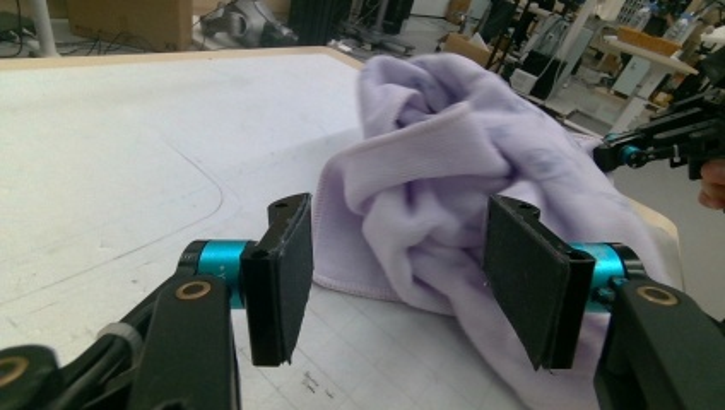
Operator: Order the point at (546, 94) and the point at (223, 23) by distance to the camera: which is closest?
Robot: the point at (223, 23)
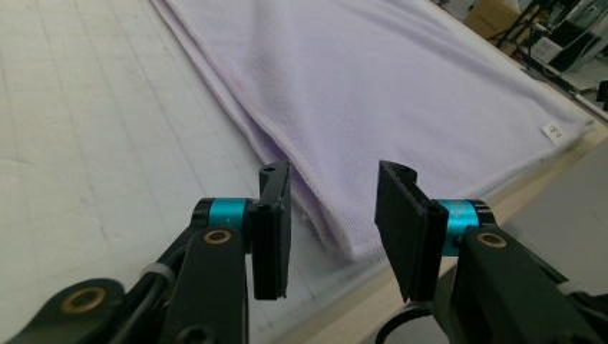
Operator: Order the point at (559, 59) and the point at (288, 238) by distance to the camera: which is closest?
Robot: the point at (288, 238)
